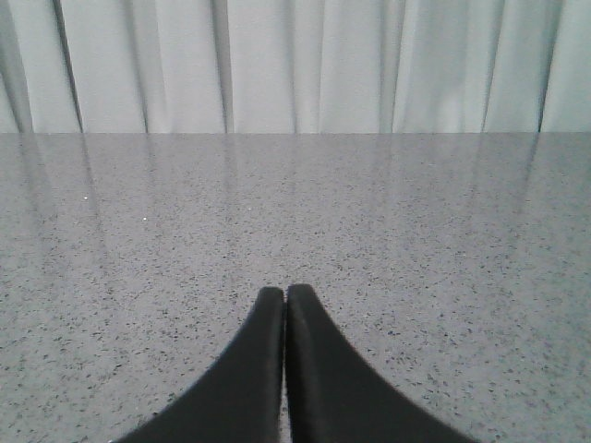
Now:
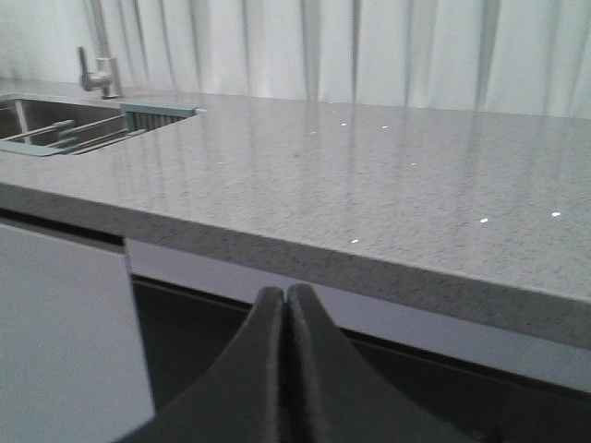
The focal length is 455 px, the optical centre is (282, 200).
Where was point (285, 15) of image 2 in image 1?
out of view
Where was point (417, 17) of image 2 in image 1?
[137, 37]
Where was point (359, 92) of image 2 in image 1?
[84, 134]
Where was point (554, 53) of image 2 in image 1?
[295, 76]
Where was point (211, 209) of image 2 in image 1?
out of view
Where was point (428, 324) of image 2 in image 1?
out of view
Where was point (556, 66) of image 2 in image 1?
[300, 91]
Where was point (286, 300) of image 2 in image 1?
on the gripper
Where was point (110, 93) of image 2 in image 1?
out of view
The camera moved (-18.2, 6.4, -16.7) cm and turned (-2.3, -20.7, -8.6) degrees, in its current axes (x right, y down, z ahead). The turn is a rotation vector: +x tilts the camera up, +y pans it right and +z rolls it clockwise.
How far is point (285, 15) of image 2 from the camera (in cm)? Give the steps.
Same point in image 1: out of view, so can't triangulate
Depth ≈ 99.0 cm
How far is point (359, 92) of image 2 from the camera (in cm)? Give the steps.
Same point in image 1: (84, 134)
Lens distortion: small
With the camera's turn undone = (84, 134) rotated by (2.3, 20.7, 8.6) degrees = (271, 106)
Disparity in x = 271 - 359 = -88 px
Pixels from centre = 271 - 282 = -11 px
Depth = (focal length × move right - pixels from centre × move ahead) / disparity = (455 × (-18.2) - (-11) × (-16.7)) / (-88) = (-8281 - 183.7) / (-88) = -8464.7 / (-88) = 96.2 cm
